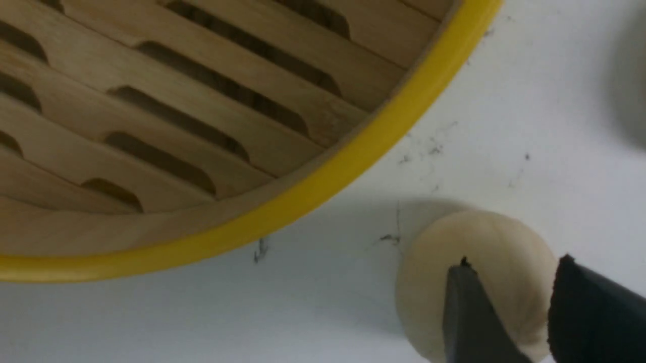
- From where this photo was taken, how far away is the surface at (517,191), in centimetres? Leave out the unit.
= 15.6
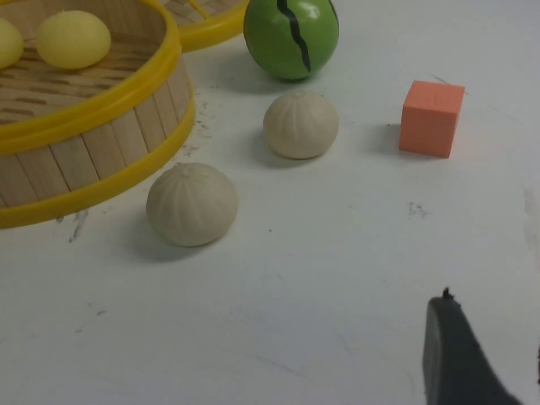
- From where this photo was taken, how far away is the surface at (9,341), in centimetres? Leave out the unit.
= 26.7
